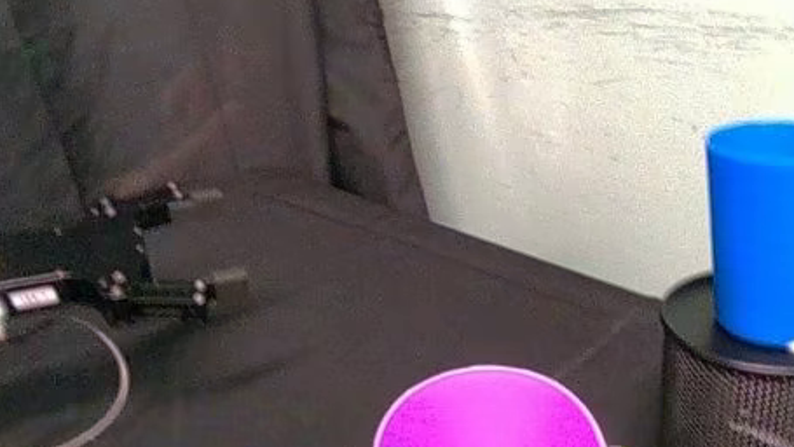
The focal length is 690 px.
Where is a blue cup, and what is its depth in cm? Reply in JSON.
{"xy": [786, 180], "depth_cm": 24.7}
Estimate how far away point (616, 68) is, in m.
0.788
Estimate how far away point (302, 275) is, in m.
0.606
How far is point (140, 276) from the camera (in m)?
0.378
